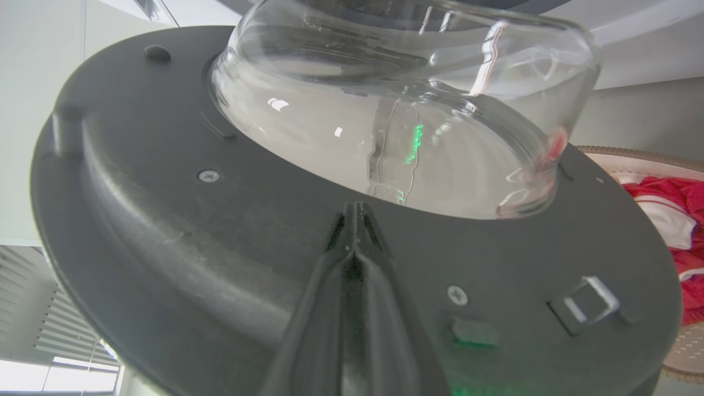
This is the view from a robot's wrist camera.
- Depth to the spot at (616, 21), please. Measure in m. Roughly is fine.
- 0.28 meters from the camera.
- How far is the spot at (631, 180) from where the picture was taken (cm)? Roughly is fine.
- Maybe 41 centimeters.
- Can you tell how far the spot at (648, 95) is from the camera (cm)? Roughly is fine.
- Somewhere near 42 centimeters.
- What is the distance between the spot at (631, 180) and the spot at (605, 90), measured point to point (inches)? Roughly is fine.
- Best guess: 7 inches.
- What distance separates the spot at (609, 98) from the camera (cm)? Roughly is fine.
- Somewhere near 47 centimeters.
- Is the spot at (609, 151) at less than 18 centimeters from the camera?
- No
